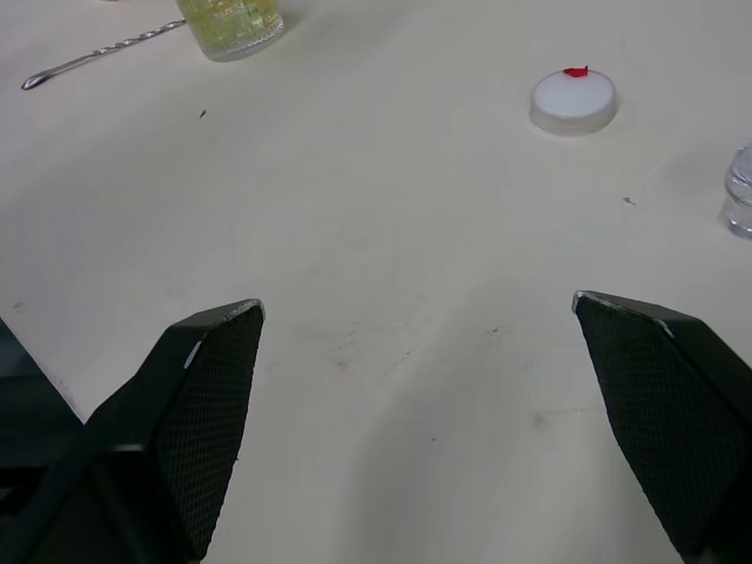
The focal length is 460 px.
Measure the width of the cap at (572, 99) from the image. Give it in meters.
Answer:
about 0.041 meters
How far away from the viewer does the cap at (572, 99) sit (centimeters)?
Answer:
about 22.6 centimeters
